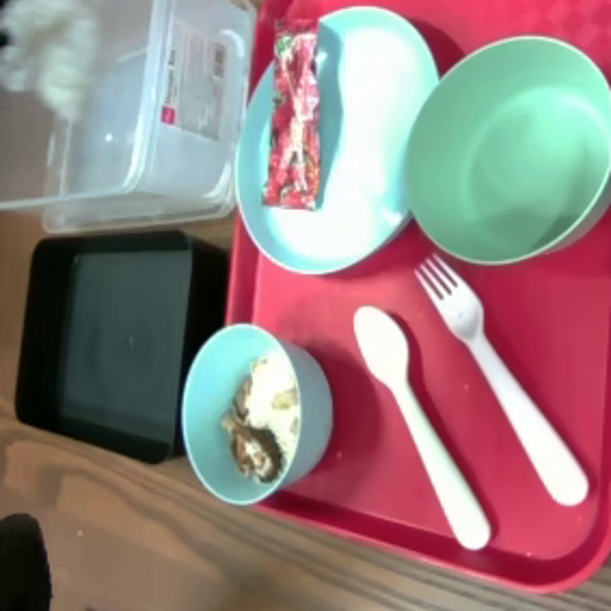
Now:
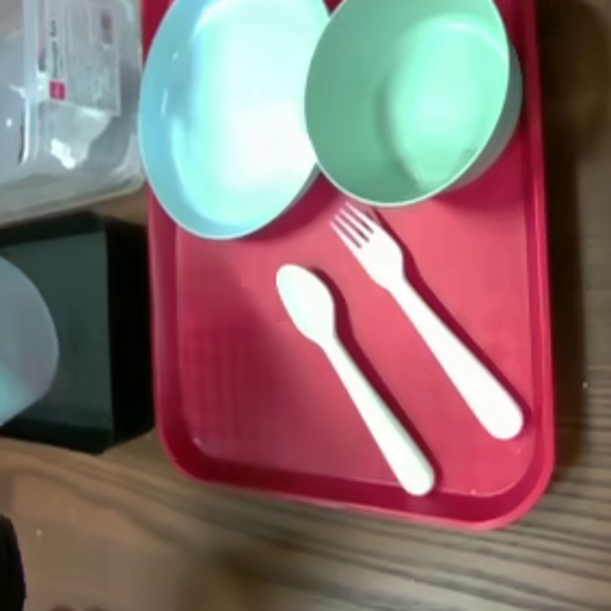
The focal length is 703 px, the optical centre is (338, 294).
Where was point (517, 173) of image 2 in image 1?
[608, 247]
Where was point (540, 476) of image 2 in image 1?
[601, 547]
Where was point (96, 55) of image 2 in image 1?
[206, 85]
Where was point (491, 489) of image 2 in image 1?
[547, 552]
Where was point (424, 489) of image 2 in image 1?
[478, 543]
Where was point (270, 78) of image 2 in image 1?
[371, 127]
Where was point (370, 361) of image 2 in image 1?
[437, 410]
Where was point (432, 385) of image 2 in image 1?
[498, 442]
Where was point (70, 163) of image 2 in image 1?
[165, 183]
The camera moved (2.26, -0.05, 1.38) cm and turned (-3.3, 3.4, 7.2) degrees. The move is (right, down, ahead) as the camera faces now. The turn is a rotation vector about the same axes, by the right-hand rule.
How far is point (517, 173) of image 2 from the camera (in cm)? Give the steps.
In image 1: (608, 247)
Lens distortion: small
Without the rotation = (608, 247) rotated by (3.3, -3.4, -7.2) degrees = (553, 177)
Disparity in x = 553 - 517 = 36 px
Pixels from centre = 553 - 338 = 215 px
Depth = (focal length * move right - pixels from centre * move ahead) / disparity = (703 * 2.26 - 215 * 1.38) / 36 = (1588.78 - 296.7) / 36 = 1292.08 / 36 = 35.9 cm
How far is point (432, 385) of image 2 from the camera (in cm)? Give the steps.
In image 1: (498, 442)
Lens distortion: small
Without the rotation = (498, 442) rotated by (3.3, -3.4, -7.2) degrees = (468, 381)
Disparity in x = 468 - 432 = 36 px
Pixels from centre = 468 - 338 = 130 px
Depth = (focal length * move right - pixels from centre * move ahead) / disparity = (703 * 2.26 - 130 * 1.38) / 36 = (1588.78 - 179.4) / 36 = 1409.38 / 36 = 39.1 cm
